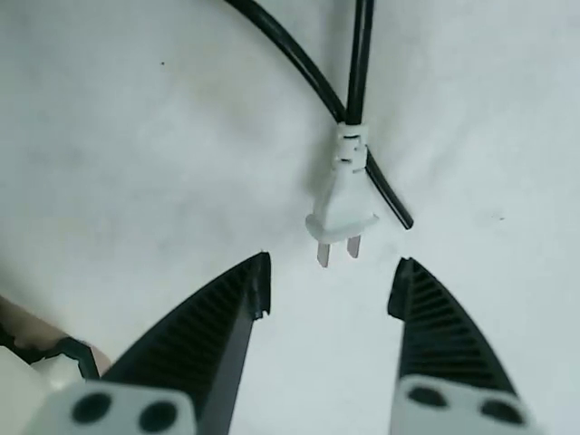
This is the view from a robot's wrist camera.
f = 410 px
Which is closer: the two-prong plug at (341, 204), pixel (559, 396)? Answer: The two-prong plug at (341, 204) is closest.
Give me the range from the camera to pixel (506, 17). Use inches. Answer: It's about 4.7 in away.
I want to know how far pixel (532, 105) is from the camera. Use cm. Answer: Roughly 13.0 cm from the viewpoint.
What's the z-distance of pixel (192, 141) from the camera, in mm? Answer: I'd estimate 148 mm.
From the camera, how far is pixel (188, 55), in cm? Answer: The depth is 13.3 cm.
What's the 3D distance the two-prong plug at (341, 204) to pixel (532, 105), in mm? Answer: It comes to 67 mm.
